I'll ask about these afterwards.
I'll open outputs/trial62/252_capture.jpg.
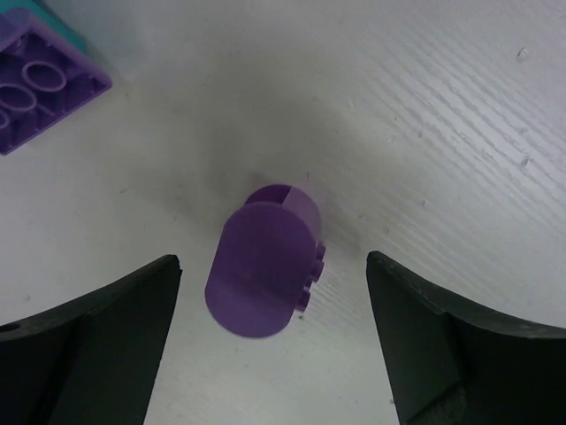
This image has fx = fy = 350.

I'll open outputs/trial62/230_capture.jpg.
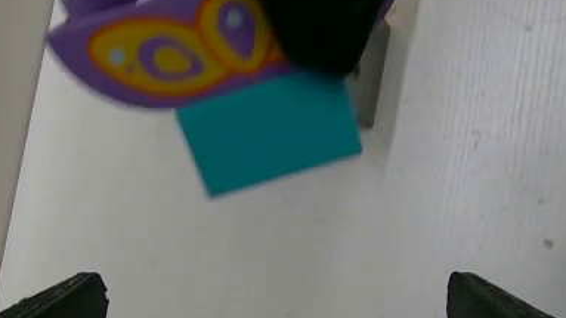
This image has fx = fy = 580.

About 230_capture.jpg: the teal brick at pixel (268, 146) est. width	19 mm.
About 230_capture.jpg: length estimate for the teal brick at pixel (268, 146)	32 mm.
